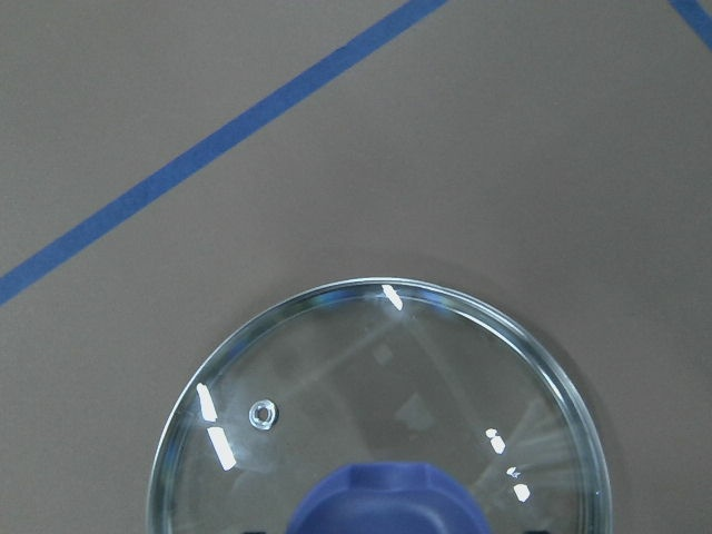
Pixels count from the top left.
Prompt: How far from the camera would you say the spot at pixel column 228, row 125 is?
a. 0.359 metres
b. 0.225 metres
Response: b

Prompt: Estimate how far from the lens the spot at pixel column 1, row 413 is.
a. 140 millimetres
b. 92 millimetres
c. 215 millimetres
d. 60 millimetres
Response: c

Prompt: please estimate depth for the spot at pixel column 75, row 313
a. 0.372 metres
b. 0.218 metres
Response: b

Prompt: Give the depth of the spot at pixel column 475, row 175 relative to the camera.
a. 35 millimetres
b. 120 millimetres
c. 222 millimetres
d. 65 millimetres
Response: c

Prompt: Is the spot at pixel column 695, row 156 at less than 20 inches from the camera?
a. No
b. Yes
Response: b

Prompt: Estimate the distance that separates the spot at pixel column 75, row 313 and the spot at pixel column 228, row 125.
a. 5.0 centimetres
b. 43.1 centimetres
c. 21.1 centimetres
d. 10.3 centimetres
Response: d

